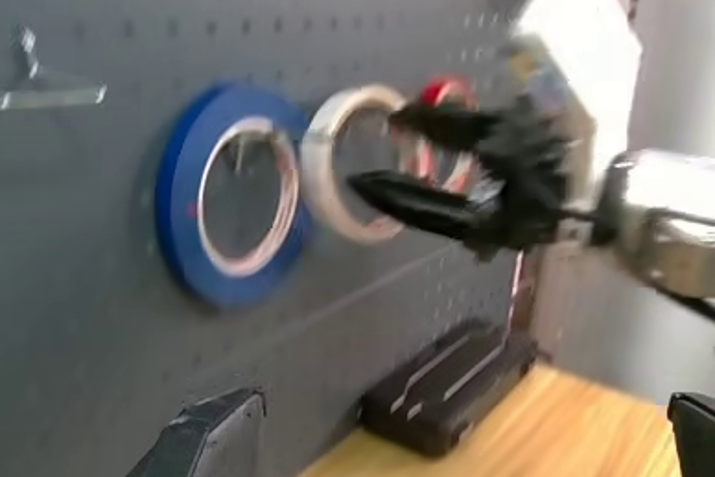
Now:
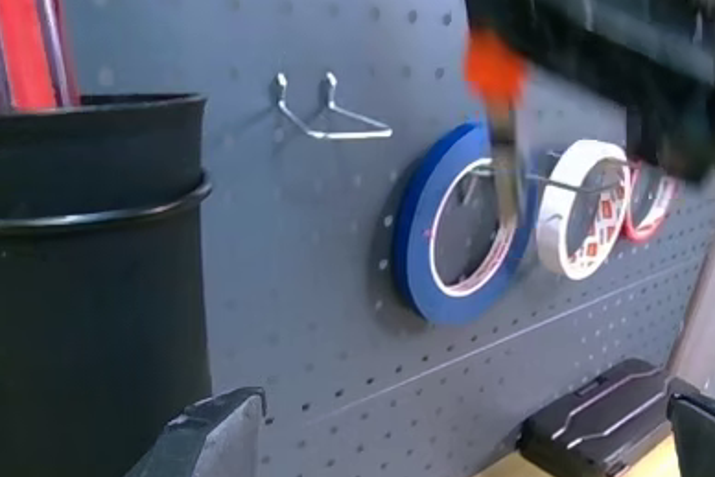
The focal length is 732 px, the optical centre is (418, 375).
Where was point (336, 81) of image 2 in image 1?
[33, 42]
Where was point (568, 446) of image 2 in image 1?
[409, 415]
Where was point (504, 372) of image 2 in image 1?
[326, 349]
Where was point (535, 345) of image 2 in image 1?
[356, 316]
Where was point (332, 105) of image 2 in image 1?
[35, 71]
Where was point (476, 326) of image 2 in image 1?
[274, 304]
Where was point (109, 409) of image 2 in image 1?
out of view
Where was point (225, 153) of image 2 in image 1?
out of view
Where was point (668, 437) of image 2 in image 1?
[512, 390]
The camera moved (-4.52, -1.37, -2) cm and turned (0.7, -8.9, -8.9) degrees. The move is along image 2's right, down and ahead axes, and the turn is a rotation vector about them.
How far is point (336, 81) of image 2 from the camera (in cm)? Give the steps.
Match in image 1: (33, 42)
Lens distortion: small
With the camera's turn undone = (33, 42) rotated by (-0.7, 8.9, 8.9) degrees = (220, 29)
Disparity in x = 220 − 336 = -116 px
Pixels from centre = 220 − 418 = -198 px
Depth = (focal length × move right − pixels from centre × move ahead) / disparity = (732 × (-4.52) − (-198) × (-2)) / (-116) = (-3308.64 − 396) / (-116) = -3704.64 / (-116) = 31.9 cm
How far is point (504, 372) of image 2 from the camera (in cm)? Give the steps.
Match in image 1: (326, 349)
Lens distortion: small
With the camera's turn undone = (326, 349) rotated by (-0.7, 8.9, 8.9) degrees = (444, 353)
Disparity in x = 444 − 504 = -60 px
Pixels from centre = 444 − 418 = 26 px
Depth = (focal length × move right − pixels from centre × move ahead) / disparity = (732 × (-4.52) − 26 × (-2)) / (-60) = (-3308.64 − (-52)) / (-60) = -3256.64 / (-60) = 54.3 cm
